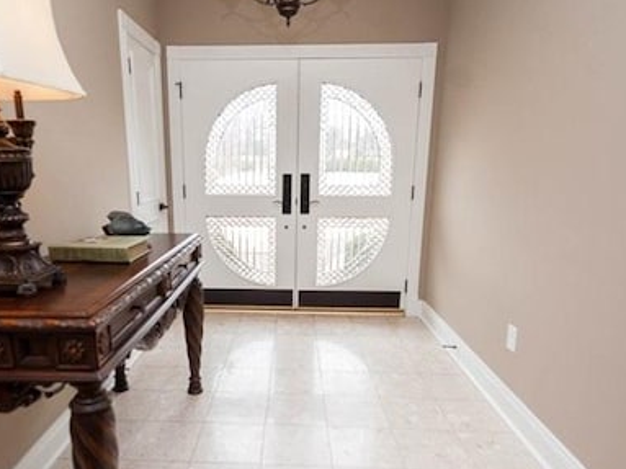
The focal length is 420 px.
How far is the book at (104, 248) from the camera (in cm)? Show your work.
Endpoints: (47, 248), (150, 248)
Actual size ≈ 35.7 cm
Size in the image = 150 - 47 = 103 px
Depth = focal length · actual size / size in the image = 420 · 35.7 / 103 = 145.6 cm
